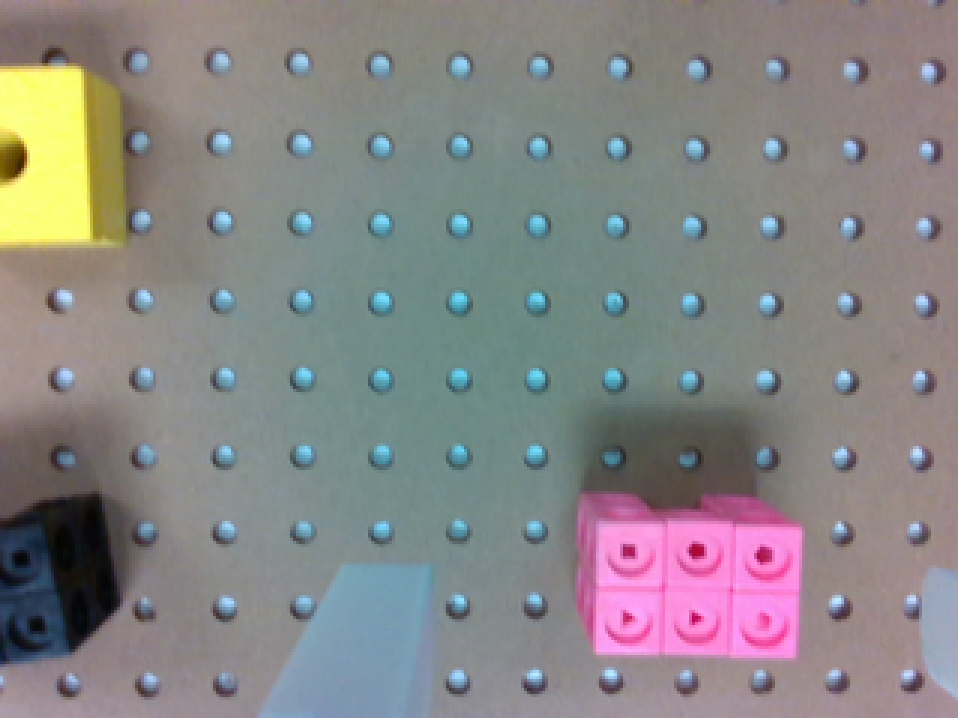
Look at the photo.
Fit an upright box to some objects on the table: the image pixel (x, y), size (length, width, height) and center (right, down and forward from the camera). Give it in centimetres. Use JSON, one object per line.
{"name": "pink block", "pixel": [621, 539], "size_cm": [2.2, 2.2, 4.1], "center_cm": [4.2, 5.4, 28.3]}
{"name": "pink block", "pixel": [615, 620], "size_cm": [2.2, 1.8, 4.0], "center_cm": [4.1, 7.5, 28.5]}

